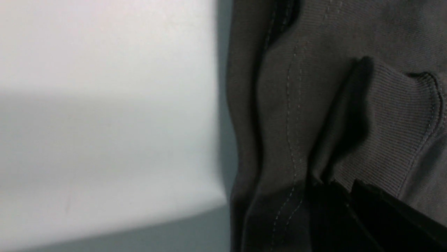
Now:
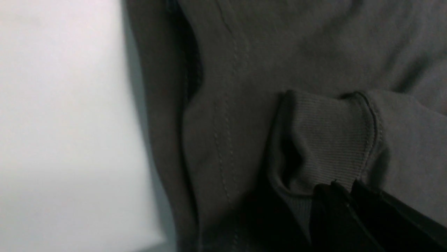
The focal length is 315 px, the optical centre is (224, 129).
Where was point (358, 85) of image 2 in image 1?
[427, 67]
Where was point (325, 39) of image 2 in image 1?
[406, 10]
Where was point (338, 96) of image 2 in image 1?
[408, 73]
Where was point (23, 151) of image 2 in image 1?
[103, 66]
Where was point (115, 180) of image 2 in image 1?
[183, 115]
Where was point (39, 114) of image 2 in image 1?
[124, 30]
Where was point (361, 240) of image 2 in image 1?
on the gripper
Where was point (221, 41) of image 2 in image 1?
out of view
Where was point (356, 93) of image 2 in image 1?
[426, 74]
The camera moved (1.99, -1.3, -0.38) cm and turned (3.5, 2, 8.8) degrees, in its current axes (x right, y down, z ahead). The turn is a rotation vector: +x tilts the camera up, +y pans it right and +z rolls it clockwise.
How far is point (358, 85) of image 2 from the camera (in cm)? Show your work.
Match in image 1: (427, 67)
Lens distortion: small
Without the rotation = (427, 67) rotated by (-3.5, -2, -8.8) degrees = (399, 59)
Disparity in x = 399 - 358 = 41 px
Pixels from centre = 399 - 224 = 175 px
Depth = (focal length * move right - pixels from centre * move ahead) / disparity = (315 * 1.99 - 175 * (-0.38)) / 41 = (626.85 - (-66.5)) / 41 = 693.35 / 41 = 16.9 cm
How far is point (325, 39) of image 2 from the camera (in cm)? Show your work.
Match in image 1: (406, 10)
Lens distortion: small
Without the rotation = (406, 10) rotated by (-3.5, -2, -8.8) degrees = (370, 9)
Disparity in x = 370 - 325 = 45 px
Pixels from centre = 370 - 224 = 146 px
Depth = (focal length * move right - pixels from centre * move ahead) / disparity = (315 * 1.99 - 146 * (-0.38)) / 45 = (626.85 - (-55.48)) / 45 = 682.33 / 45 = 15.2 cm
